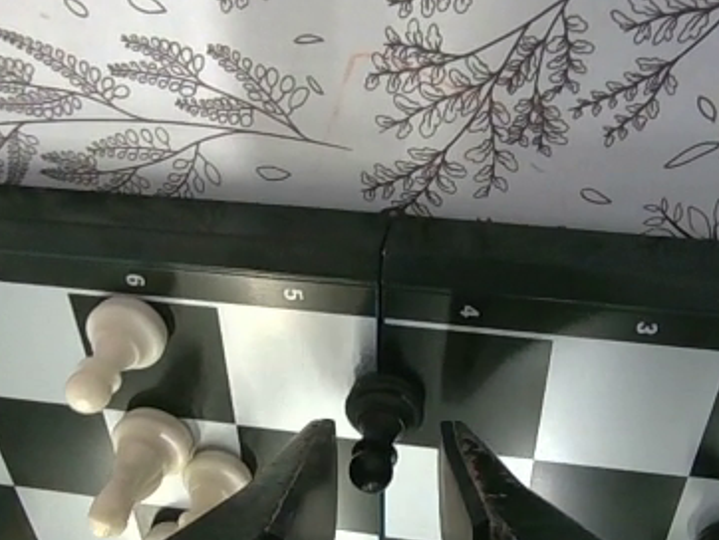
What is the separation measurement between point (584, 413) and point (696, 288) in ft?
0.110

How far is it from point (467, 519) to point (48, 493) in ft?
0.459

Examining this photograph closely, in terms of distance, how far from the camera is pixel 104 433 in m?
0.180

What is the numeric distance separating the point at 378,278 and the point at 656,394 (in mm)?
57

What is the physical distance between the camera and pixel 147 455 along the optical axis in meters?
0.164

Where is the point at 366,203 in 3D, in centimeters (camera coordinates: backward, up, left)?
(-15.3, 1.3, -0.2)

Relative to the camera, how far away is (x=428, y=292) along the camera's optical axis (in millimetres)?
142

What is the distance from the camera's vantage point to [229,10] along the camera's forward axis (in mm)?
138

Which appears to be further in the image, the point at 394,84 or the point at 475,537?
the point at 394,84

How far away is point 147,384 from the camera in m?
0.168

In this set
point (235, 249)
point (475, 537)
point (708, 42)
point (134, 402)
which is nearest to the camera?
point (475, 537)

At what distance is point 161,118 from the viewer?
0.499 ft

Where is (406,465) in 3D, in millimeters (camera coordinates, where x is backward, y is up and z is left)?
(-167, -43, -10)

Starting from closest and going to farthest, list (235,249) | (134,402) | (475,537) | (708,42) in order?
(475,537) < (708,42) < (235,249) < (134,402)

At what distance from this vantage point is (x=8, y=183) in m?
0.167

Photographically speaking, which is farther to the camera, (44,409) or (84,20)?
(44,409)

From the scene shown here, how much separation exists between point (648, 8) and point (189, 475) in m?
0.130

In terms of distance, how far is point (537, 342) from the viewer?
0.469 feet

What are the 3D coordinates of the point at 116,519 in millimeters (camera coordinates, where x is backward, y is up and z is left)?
(-150, -49, 48)

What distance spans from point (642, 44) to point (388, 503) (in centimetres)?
10.9

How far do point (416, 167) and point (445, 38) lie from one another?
24 millimetres

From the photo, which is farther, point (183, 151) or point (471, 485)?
point (183, 151)

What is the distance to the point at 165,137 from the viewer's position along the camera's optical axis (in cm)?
15.4
